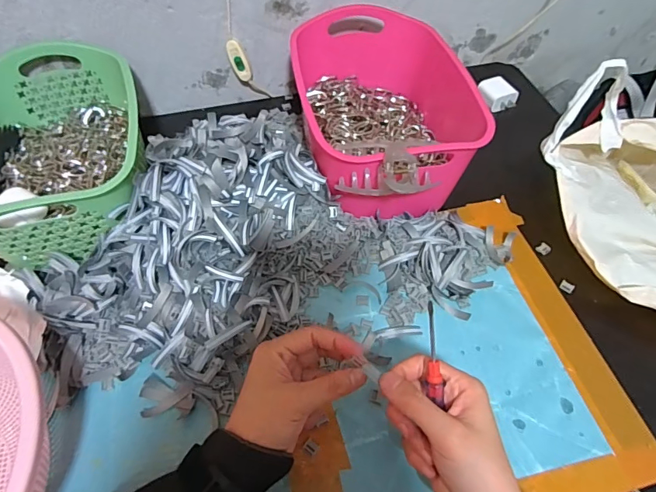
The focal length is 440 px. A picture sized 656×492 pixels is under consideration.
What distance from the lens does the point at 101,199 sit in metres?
0.425

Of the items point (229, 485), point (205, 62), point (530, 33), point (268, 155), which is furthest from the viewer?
point (530, 33)

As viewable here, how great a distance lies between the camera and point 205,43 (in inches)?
23.52

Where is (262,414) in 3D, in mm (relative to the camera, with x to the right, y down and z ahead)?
(-47, 119, 310)

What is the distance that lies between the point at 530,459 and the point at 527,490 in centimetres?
2.5

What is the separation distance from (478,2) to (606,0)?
0.236 metres

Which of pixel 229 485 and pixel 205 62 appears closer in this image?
pixel 229 485

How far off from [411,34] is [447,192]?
0.758 feet

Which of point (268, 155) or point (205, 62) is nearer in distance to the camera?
point (268, 155)

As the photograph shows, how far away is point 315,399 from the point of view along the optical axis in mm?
321

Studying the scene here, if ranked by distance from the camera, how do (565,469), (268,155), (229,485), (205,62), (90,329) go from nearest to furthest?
1. (229,485)
2. (565,469)
3. (90,329)
4. (268,155)
5. (205,62)

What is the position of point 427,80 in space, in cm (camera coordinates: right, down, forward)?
(13.6, -22.7, 60.0)

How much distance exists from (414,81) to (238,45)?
9.78 inches

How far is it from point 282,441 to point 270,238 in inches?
8.68

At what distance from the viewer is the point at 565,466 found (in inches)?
14.78

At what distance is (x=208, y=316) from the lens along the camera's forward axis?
429 mm

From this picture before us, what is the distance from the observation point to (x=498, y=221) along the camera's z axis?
0.532 metres

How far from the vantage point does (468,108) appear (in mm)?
496

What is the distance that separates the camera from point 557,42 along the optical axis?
754 mm

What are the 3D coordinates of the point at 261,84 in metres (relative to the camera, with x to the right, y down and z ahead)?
(-0.102, -0.247, 0.665)

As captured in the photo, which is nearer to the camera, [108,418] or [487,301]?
[108,418]

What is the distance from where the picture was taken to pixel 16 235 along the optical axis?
1.363 ft

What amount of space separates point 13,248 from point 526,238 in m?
0.560
